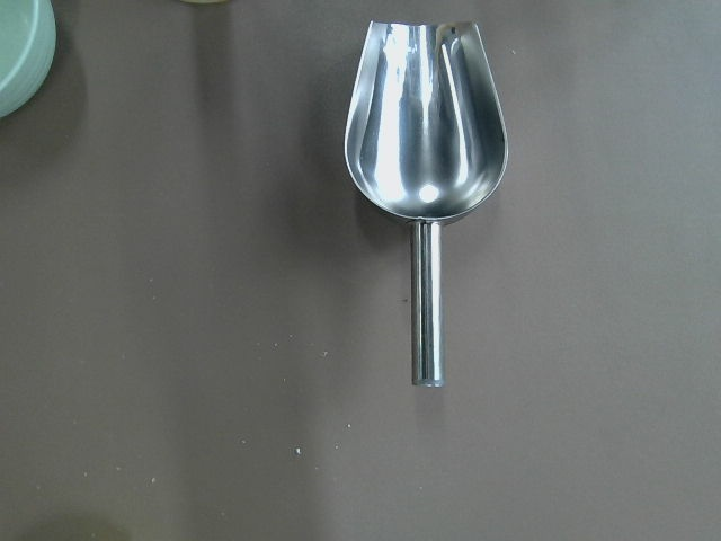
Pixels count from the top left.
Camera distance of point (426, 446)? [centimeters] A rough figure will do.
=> That's 34 centimeters.
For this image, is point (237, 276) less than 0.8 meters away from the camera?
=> yes
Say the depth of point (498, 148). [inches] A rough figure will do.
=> 12 inches from the camera.
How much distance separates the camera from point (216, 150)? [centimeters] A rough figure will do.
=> Approximately 36 centimeters.
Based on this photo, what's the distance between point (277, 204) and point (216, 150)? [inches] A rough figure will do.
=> My estimate is 2 inches.
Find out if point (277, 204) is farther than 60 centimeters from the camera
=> no
